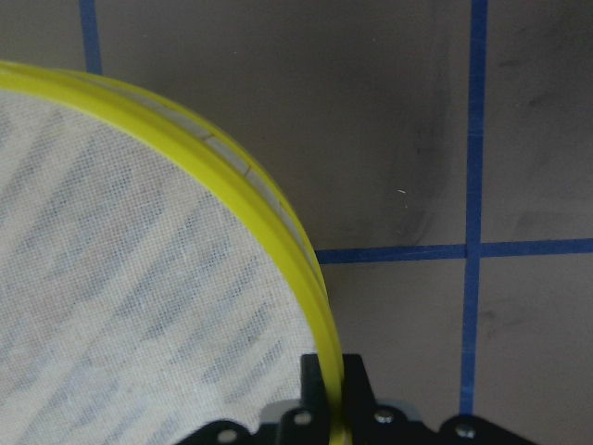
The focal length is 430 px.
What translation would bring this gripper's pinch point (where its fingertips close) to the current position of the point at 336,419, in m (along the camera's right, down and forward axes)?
(0.000, 0.003, -0.025)

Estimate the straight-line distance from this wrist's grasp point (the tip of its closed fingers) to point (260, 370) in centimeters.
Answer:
2.8

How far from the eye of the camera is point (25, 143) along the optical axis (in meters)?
0.14

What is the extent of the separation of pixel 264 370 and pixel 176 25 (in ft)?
0.70

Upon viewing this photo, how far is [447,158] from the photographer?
0.28 m

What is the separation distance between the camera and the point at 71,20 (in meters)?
0.27

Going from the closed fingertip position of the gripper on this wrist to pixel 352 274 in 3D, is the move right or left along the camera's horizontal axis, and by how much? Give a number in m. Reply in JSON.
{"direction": "right", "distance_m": 0.024}

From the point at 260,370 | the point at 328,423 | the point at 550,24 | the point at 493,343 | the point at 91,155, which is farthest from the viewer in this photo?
the point at 493,343

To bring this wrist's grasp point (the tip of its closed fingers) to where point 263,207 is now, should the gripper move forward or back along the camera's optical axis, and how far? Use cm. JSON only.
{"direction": "back", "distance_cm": 3.9}

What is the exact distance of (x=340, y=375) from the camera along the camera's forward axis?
13.7 cm

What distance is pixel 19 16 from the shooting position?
0.27 m

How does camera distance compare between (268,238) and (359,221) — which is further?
(359,221)

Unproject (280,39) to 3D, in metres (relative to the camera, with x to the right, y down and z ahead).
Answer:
(-0.014, -0.112, 0.266)

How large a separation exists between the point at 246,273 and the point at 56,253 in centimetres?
7.0

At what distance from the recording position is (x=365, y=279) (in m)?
0.30

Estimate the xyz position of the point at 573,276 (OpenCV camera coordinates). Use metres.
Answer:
(0.186, 0.039, 0.292)

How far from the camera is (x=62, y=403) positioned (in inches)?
7.03

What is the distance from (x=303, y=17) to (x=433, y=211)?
0.489 feet

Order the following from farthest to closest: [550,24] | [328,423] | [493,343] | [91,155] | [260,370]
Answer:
[493,343], [550,24], [260,370], [91,155], [328,423]

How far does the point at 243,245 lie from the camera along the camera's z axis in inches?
6.12

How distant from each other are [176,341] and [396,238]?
0.17 meters

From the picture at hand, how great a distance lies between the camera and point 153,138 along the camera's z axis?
11.3 cm

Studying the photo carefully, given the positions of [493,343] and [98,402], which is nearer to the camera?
[98,402]

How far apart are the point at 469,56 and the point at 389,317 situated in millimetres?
179

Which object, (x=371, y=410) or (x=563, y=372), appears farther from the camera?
(x=563, y=372)

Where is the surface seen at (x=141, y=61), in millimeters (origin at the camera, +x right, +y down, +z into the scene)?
(-102, -100, 271)

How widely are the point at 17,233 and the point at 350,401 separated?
0.431ft
